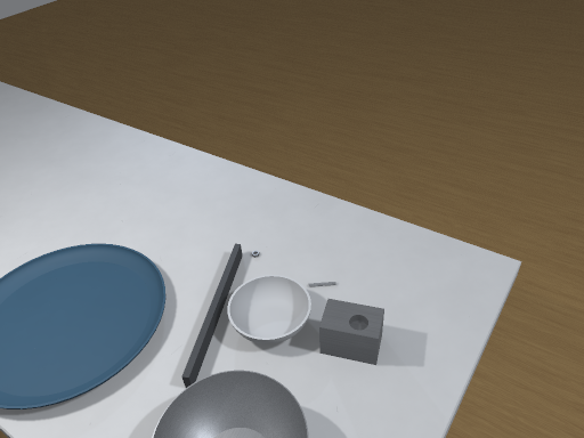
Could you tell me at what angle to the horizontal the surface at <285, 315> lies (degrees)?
about 2 deg
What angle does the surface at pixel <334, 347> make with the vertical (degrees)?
about 0 deg
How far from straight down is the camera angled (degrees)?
about 50 deg
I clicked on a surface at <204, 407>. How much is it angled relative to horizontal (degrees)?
about 51 deg
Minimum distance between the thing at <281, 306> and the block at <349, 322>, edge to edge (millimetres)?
about 20 mm
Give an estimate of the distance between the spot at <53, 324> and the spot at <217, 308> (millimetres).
about 220 mm
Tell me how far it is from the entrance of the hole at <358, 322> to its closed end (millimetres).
about 11 mm
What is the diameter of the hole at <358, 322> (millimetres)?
about 22 mm
